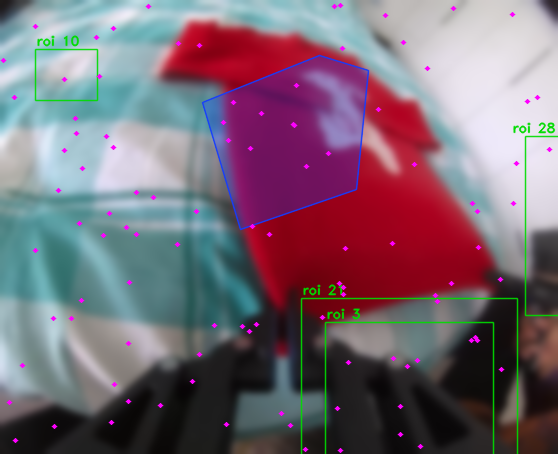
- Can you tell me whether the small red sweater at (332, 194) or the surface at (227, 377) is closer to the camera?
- the surface at (227, 377)
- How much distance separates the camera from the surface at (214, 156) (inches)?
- 7.6 inches
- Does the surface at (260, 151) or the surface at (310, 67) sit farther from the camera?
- the surface at (310, 67)
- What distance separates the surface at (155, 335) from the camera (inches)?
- 4.4 inches
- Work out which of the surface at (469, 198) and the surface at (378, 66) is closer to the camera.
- the surface at (469, 198)
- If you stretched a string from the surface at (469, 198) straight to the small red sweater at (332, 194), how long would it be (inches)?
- 18.0 inches
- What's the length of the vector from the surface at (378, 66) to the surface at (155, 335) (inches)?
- 28.6 inches
